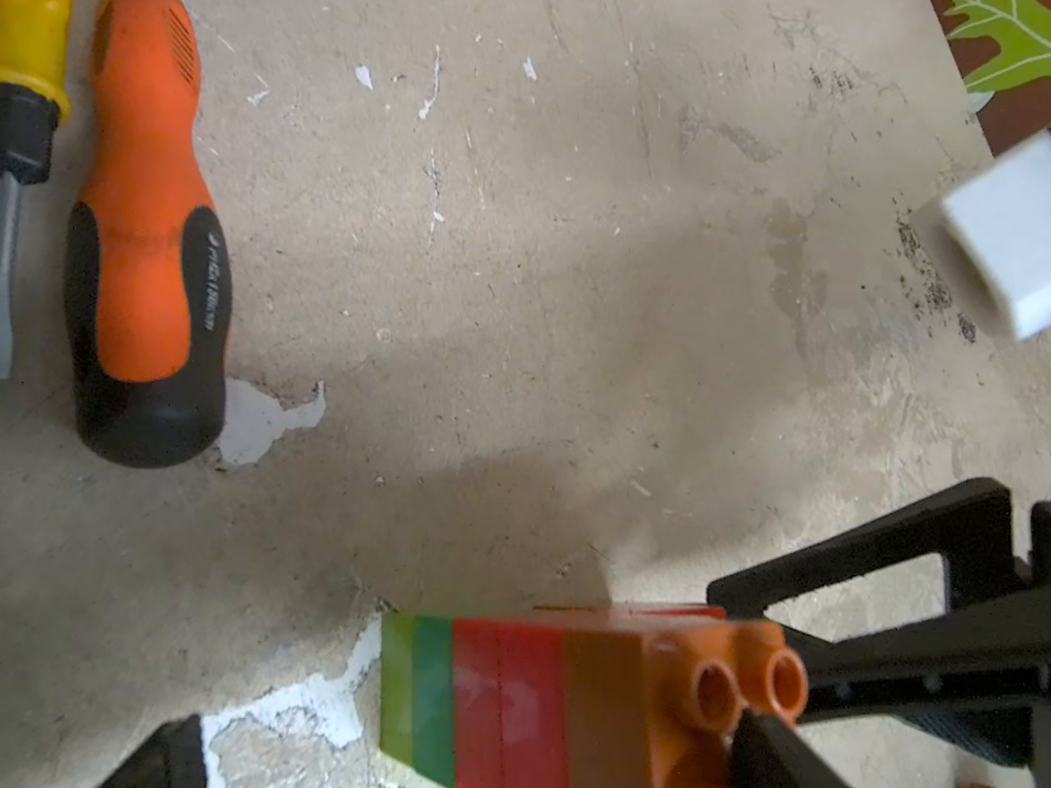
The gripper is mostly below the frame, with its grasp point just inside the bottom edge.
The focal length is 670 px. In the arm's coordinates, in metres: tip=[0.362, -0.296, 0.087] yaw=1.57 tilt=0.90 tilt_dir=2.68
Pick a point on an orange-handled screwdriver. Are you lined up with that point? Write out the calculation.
Orange-handled screwdriver: pixel (149, 267)
Spot straight below the gripper: (315, 696)
Gap right in the picture: about -0.049 m
Gap up in the picture: about 0.081 m
Picture right, in the arm's axes = (cos(yaw), sin(yaw)) = (cos(1.57), sin(1.57)) = (0.001, 1.000)
Picture up, in the arm's axes = (-sin(yaw), cos(yaw)) = (-1.000, 0.001)
Move = gap right * picture right + gap up * picture up = -0.049 * (0.001, 1.000) + 0.081 * (-1.000, 0.001) = (-0.081, -0.049) m
New position = tip + move = (0.362, -0.296) + (-0.081, -0.049) = (0.281, -0.345) m
Distance to move = sqrt((-0.081)^2 + (-0.049)^2) = 0.095 m
Lined up (within 0.02 m)? 0.095 >= 0.02, so no
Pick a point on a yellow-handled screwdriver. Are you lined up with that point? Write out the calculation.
Yellow-handled screwdriver: pixel (17, 91)
Spot straight below the gripper: (315, 696)
Gap right in the picture: about -0.079 m
Gap up in the picture: about 0.120 m
Picture right, in the arm's axes = (cos(yaw), sin(yaw)) = (cos(1.57), sin(1.57)) = (0.001, 1.000)
Picture up, in the arm's axes = (-sin(yaw), cos(yaw)) = (-1.000, 0.001)
Move = gap right * picture right + gap up * picture up = -0.079 * (0.001, 1.000) + 0.120 * (-1.000, 0.001) = (-0.120, -0.079) m
New position = tip + move = (0.362, -0.296) + (-0.120, -0.079) = (0.242, -0.375) m
Distance to move = sqrt((-0.120)^2 + (-0.079)^2) = 0.144 m
Lined up (within 0.02 m)? 0.144 >= 0.02, so no
